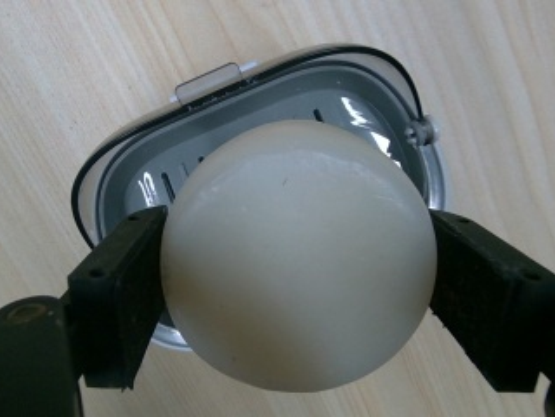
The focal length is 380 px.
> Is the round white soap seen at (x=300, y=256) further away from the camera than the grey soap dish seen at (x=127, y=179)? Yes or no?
No.
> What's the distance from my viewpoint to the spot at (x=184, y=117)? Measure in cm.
14.2
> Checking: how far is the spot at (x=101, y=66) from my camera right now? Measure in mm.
164
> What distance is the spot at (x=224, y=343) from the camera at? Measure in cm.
8.5
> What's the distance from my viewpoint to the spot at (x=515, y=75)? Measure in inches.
7.1
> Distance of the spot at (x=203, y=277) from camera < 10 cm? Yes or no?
Yes.
